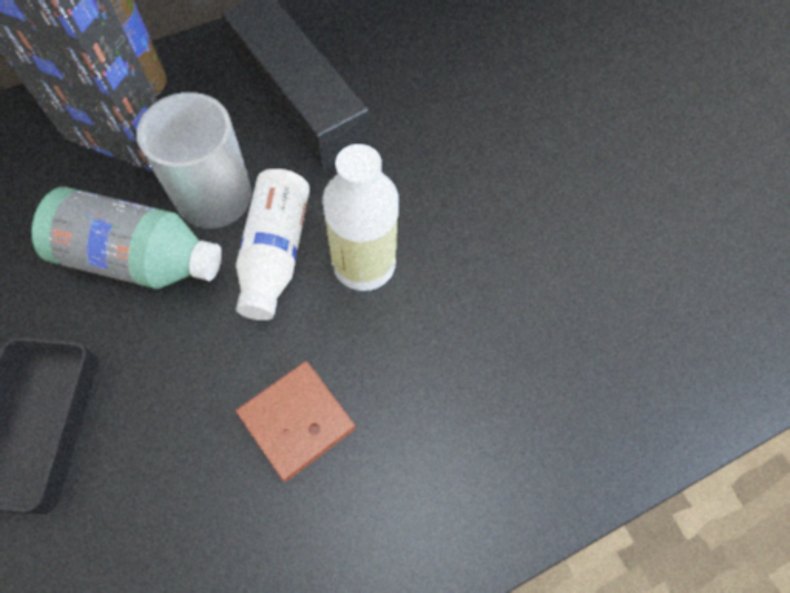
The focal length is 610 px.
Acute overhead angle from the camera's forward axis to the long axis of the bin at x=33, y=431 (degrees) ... 2 deg
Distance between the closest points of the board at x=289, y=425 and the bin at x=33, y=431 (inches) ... 4.8 in
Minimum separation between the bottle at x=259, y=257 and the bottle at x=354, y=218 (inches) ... 1.2 in
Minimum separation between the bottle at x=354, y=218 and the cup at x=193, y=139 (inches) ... 3.7 in
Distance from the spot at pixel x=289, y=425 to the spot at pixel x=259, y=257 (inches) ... 5.4 in
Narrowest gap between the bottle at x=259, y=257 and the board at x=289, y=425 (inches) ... 1.8 in
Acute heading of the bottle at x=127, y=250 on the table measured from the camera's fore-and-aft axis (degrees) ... 78 deg
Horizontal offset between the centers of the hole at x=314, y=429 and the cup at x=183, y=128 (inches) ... 9.7 in
